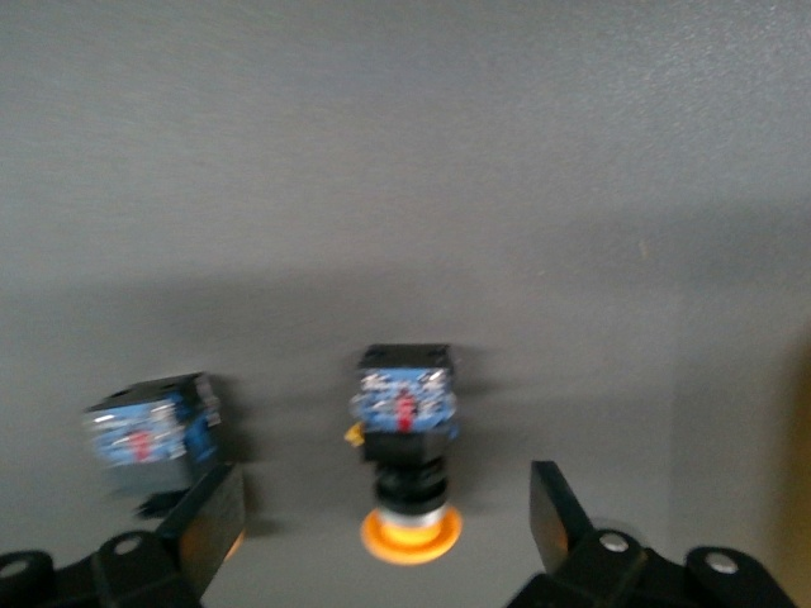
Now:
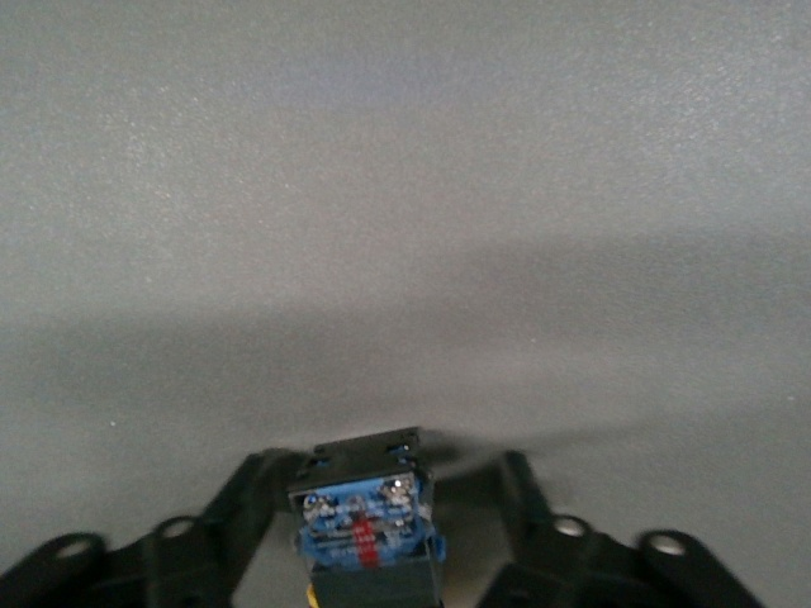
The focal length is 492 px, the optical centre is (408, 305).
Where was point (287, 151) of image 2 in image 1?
[87, 175]
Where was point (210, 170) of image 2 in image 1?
[36, 187]
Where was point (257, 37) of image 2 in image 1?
[58, 92]
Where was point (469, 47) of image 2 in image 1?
[206, 102]
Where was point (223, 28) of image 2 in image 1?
[32, 84]
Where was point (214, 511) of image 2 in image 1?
on the gripper
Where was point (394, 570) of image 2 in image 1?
[157, 465]
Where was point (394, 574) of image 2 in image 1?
[157, 468]
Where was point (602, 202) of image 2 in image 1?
[309, 215]
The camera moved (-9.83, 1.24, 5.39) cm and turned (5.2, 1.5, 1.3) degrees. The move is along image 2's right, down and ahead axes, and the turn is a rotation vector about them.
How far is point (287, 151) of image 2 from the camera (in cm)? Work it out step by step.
Same point in image 1: (87, 175)
Lens distortion: small
Corrected for the turn = (87, 175) rotated by (-5.2, -1.5, -1.3) degrees = (72, 227)
Shift in x = 72 − 287 = -215 px
Pixels from centre = 72 − 408 = -336 px
Depth = (focal length × move right − pixels from centre × move ahead) ÷ shift = (492 × (-9.83) − (-336) × 5.39) ÷ (-215) = (-4836.36 − (-1811.04)) ÷ (-215) = -3025.32 ÷ (-215) = 14.1 cm
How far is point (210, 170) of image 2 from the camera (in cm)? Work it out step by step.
Same point in image 1: (36, 187)
Lens distortion: small
Corrected for the turn = (36, 187) rotated by (-5.2, -1.5, -1.3) degrees = (20, 240)
Shift in x = 20 − 210 = -190 px
Pixels from centre = 20 − 408 = -388 px
Depth = (focal length × move right − pixels from centre × move ahead) ÷ shift = (492 × (-9.83) − (-388) × 5.39) ÷ (-190) = (-4836.36 − (-2091.32)) ÷ (-190) = -2745.04 ÷ (-190) = 14.4 cm
